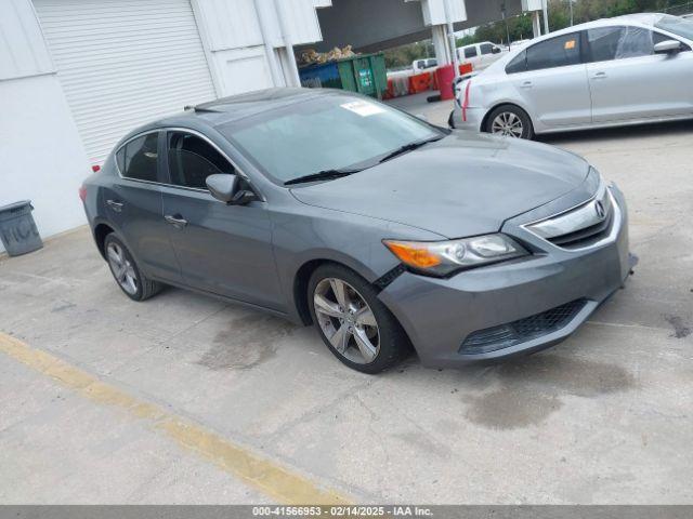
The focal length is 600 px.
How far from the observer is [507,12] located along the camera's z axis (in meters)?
23.0

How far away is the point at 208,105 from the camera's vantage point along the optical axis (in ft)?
16.1

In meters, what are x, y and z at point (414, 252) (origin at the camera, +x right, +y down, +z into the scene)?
(0.34, -0.04, 3.00)

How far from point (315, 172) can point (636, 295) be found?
7.19 ft

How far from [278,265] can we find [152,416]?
1187mm

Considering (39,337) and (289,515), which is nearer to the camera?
(289,515)

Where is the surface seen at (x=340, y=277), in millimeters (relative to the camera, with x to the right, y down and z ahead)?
(-33, 99, 3332)

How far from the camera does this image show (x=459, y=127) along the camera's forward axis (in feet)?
29.0

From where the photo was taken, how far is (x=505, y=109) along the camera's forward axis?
842 cm

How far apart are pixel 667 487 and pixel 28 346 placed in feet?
15.9

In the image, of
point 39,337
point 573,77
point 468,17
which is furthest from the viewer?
point 468,17

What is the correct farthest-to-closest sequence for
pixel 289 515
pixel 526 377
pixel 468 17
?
pixel 468 17
pixel 526 377
pixel 289 515

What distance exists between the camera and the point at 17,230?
881 cm

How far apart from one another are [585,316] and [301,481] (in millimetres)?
1629

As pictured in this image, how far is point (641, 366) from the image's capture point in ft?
10.3

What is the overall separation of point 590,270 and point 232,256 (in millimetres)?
2220

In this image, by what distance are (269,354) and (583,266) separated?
6.99 feet

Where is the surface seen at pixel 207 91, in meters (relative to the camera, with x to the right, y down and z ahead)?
(-2.83, -3.43, 12.25)

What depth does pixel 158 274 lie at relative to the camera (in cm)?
504

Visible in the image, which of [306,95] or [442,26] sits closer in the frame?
[306,95]

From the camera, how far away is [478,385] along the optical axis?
10.7ft

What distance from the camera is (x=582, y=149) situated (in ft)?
26.4
